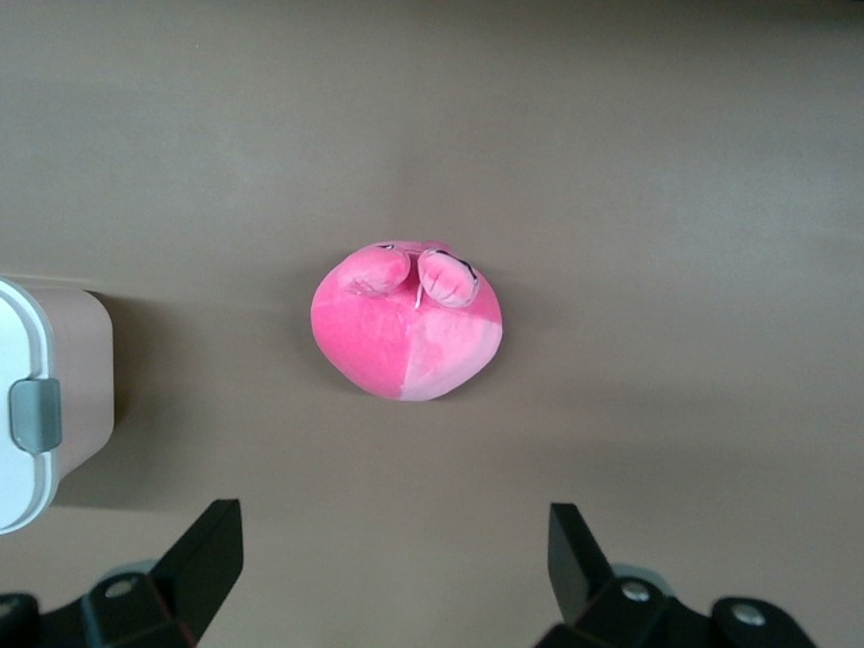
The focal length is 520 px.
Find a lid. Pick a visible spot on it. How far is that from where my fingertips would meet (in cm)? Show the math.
Where the fingertips would meet: at (401, 516), depth ≈ 16.4 cm
Lid: at (29, 384), depth ≈ 45.1 cm
Ahead = object depth - fingertip depth = 45.1 - 16.4 = 28.7 cm
Right of the fingertips ≈ -34.4 cm
Down from the fingertips ≈ -0.9 cm
Straight-line distance = √(ahead² + right² + down²) = √(28.7² + (-34.4)² + (-0.9)²) = 44.8 cm
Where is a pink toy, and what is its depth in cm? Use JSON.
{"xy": [407, 317], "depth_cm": 44.8}
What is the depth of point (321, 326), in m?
0.49
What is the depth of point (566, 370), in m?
0.60
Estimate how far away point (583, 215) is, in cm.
57.6
